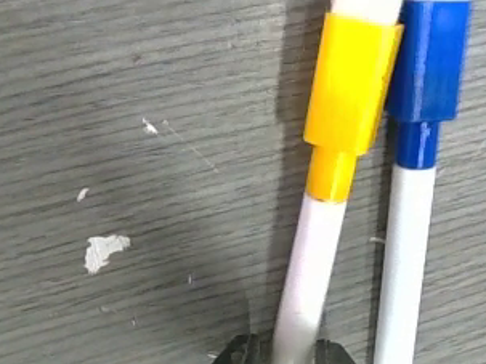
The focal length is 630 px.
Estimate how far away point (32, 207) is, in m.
0.12
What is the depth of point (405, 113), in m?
0.12
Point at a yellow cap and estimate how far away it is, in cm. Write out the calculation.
Position in the image: (358, 50)
Edge pixels: (329, 200), (363, 22)
Apparent size = sqrt((363 - 329)^2 + (200 - 22)^2) = 181 px
Physical size ≈ 3.5 cm
Depth = focal length * physical size / apparent size = 630 * 3.5 / 181 = 12.2 cm
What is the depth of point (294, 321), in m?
0.14
